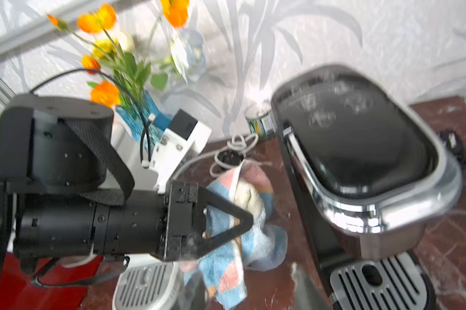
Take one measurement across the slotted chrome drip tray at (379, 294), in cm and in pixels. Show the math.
Physical span ≈ 10.2 cm
Edge pixels: (339, 303), (423, 280)
Span in pixels = √((423 − 339)² + (303 − 280)²) = 87 px
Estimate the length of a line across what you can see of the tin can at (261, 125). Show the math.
Physical span ≈ 8.8 cm
Edge pixels: (255, 104), (266, 139)
Span in pixels = √((266 − 255)² + (139 − 104)²) = 37 px
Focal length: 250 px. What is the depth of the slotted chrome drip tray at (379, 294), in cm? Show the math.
Depth = focal length × physical span / span in pixels = 250 × 10.2 / 87 = 29.3 cm
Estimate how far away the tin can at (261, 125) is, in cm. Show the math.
Depth = focal length × physical span / span in pixels = 250 × 8.8 / 37 = 59.5 cm
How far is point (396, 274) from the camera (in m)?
0.315
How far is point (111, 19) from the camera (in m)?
0.394
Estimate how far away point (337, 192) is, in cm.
17.4
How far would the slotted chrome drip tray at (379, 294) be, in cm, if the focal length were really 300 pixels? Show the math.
Depth = focal length × physical span / span in pixels = 300 × 10.2 / 87 = 35.2 cm
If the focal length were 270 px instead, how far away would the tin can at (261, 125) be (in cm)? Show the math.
Depth = focal length × physical span / span in pixels = 270 × 8.8 / 37 = 64.2 cm
